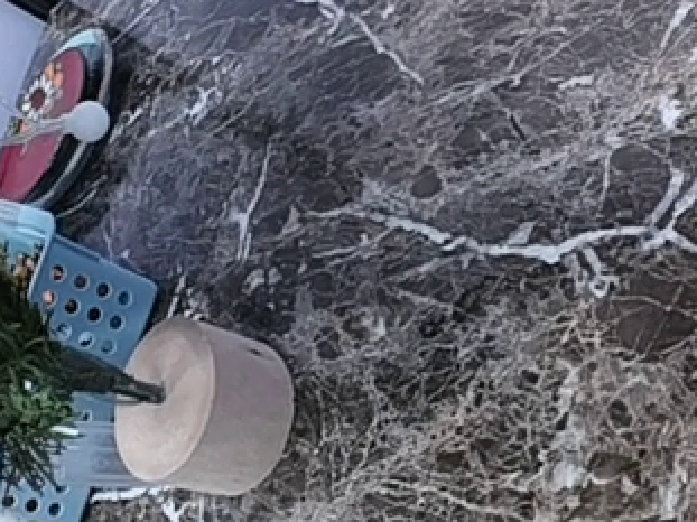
Q: From where this photo was taken, how far away is point (x=319, y=321) in inches?
A: Point (x=319, y=321) sits about 14 in away.
Q: Distance to point (x=279, y=137) exceeds distance to point (x=117, y=435) by how much in inches?
A: About 3 in further away.
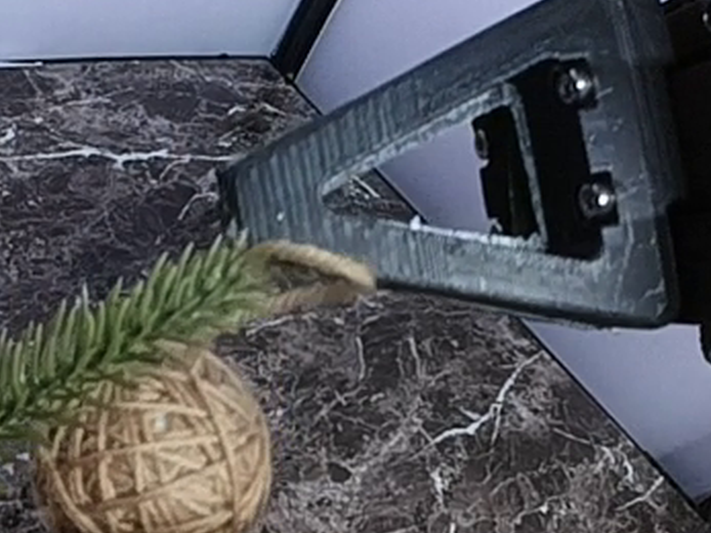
Q: From where this photo was taken, how far away is point (x=19, y=468) in inches?
A: Point (x=19, y=468) sits about 13 in away.
Q: Distance to point (x=416, y=310) exceeds distance to point (x=523, y=97) by how much in inches?
A: About 19 in further away.
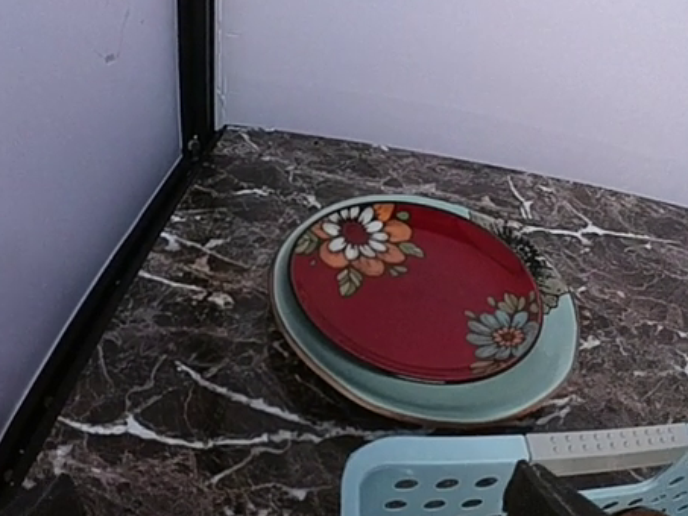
Q: From where this photo was taken, how far away is point (x=357, y=75) in inches?
A: Point (x=357, y=75) sits about 20 in away.
Q: Distance to point (x=245, y=286) exceeds distance to point (x=339, y=393) by how much in inches?
A: About 2 in further away.
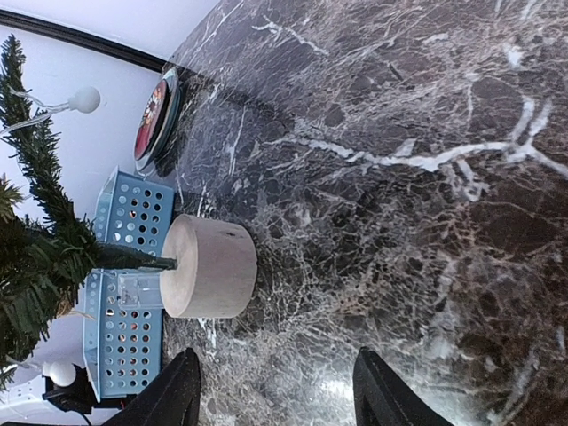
Q: From where this photo was taken, how far away is point (x=513, y=271) in inches?
A: Point (x=513, y=271) sits about 4 in away.
Q: Distance to point (x=66, y=324) exceeds distance to point (x=335, y=167) by how much in inches?
A: About 16 in further away.
